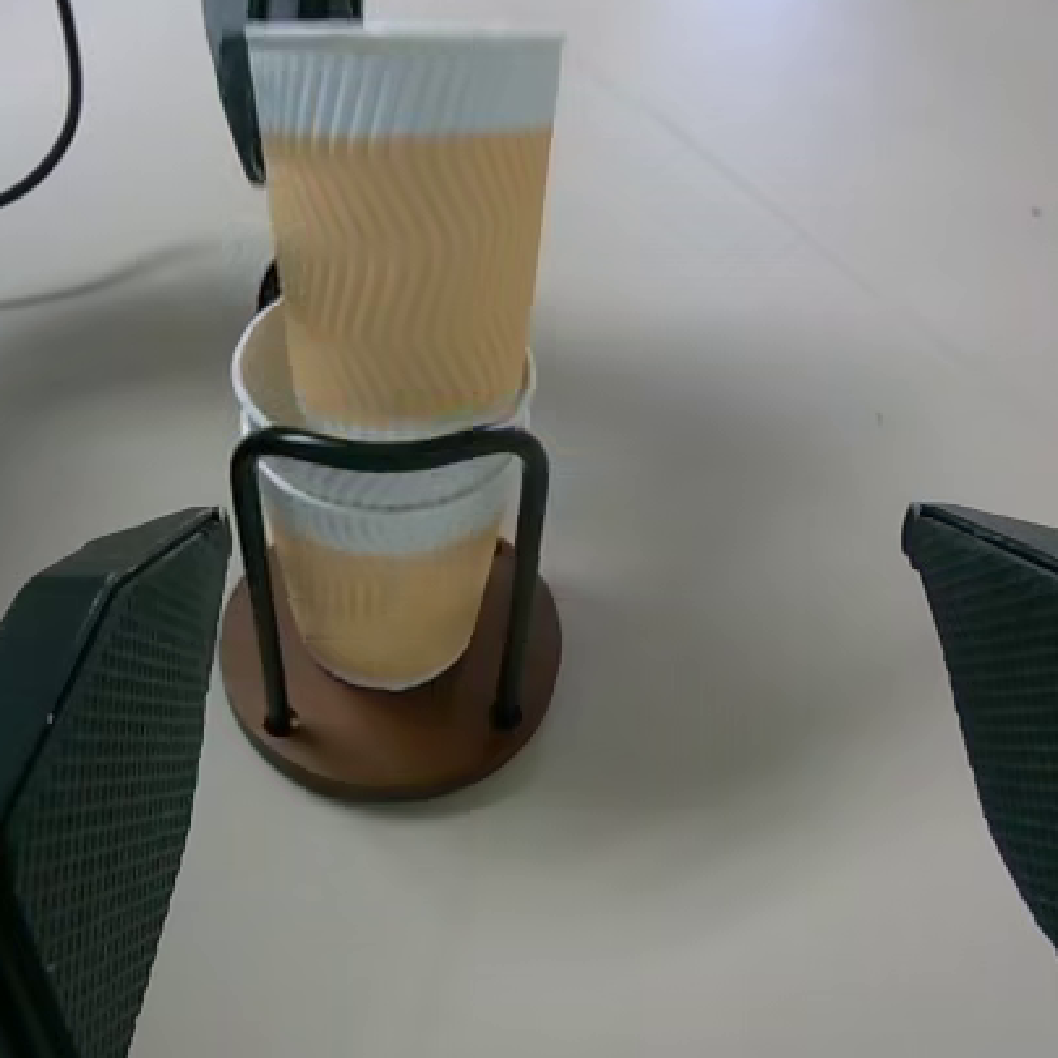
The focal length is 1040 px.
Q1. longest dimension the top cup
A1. about 7.8 cm

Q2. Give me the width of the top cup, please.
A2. about 5.2 cm

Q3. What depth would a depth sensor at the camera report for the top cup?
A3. about 18.0 cm

